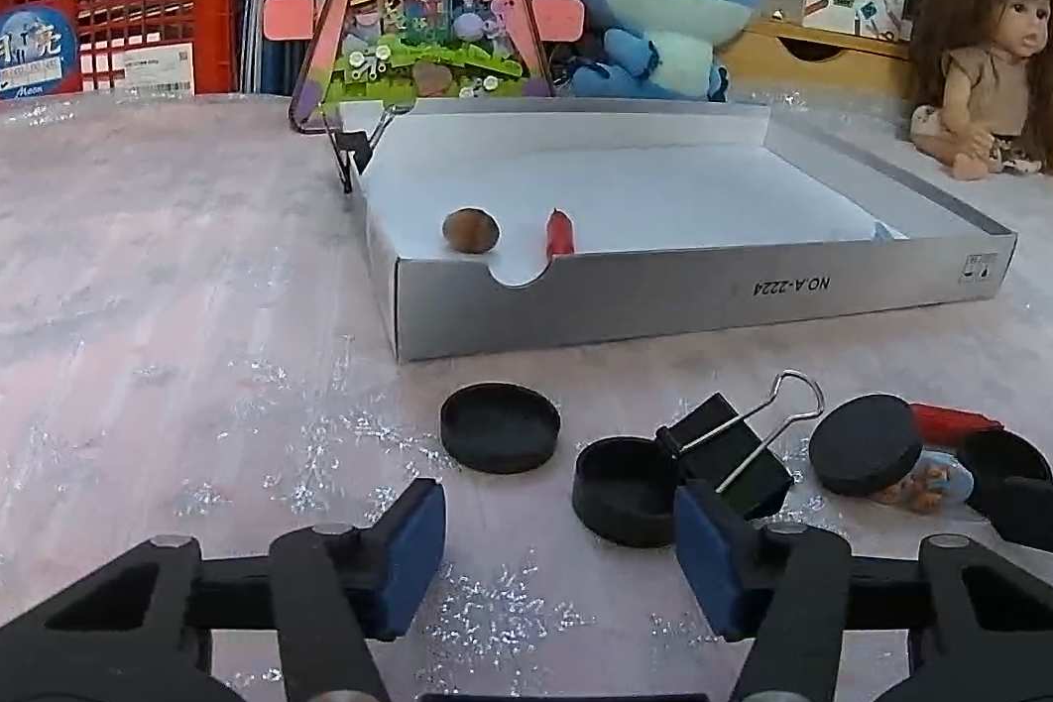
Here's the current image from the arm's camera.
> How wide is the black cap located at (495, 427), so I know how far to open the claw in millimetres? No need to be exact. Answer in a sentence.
It measures about 34mm.
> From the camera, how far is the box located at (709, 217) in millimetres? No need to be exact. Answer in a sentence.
I'd estimate 378mm.
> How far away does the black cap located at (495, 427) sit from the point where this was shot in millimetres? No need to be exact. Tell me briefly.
Roughly 207mm.
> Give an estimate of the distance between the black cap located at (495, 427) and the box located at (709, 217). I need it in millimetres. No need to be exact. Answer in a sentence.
I'd say 212mm.
